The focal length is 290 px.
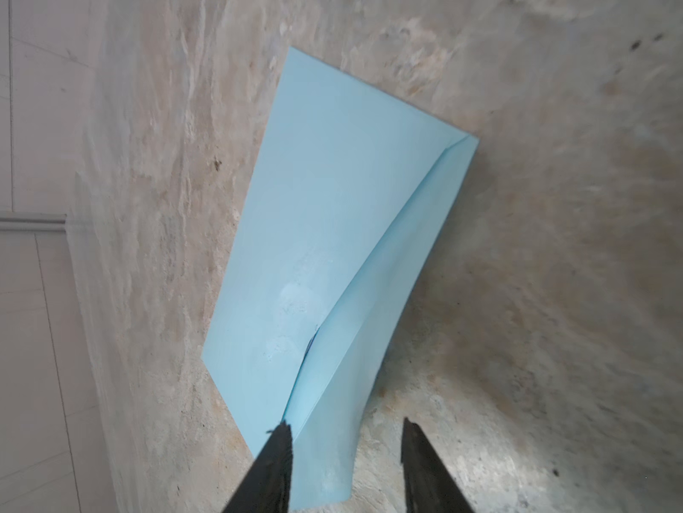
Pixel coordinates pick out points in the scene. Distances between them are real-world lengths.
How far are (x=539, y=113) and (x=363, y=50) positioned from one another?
3.02 inches

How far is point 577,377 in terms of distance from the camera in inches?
3.26

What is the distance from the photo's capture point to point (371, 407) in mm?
132

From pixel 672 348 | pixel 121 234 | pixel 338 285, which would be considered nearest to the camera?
pixel 672 348

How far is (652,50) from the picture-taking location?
0.074 meters

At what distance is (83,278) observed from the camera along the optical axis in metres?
0.546

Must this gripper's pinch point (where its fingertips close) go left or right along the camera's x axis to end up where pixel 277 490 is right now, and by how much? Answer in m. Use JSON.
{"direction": "left", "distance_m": 0.016}

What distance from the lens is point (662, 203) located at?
0.072 m

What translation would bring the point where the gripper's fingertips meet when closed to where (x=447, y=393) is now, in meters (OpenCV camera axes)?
(0.041, -0.006, 0.018)

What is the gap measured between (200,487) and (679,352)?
0.346m

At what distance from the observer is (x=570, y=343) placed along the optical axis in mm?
84

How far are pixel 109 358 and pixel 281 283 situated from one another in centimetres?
46.3

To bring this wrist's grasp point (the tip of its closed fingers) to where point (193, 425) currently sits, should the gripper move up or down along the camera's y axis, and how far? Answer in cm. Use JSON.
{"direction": "down", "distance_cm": 9.3}

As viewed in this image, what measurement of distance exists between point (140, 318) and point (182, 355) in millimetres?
116

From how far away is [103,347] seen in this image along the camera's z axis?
485 millimetres

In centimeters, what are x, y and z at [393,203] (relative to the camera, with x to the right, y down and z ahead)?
(2.1, -2.0, 12.0)

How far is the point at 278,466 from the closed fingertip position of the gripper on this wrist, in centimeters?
2.6

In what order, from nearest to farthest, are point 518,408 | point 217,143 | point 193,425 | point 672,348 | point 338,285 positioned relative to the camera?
point 672,348, point 518,408, point 338,285, point 217,143, point 193,425

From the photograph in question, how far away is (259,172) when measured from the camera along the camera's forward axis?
0.180 metres

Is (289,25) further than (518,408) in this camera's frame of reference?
Yes

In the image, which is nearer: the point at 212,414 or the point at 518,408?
the point at 518,408

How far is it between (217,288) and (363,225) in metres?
0.143

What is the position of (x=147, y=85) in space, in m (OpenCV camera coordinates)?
(-0.184, -0.150, 0.287)

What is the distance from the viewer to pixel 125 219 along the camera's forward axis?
355 millimetres

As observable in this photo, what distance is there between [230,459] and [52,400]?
1.935 feet

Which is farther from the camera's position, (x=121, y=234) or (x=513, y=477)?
(x=121, y=234)

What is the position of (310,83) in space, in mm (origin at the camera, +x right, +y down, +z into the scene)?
(-15, -80, 150)
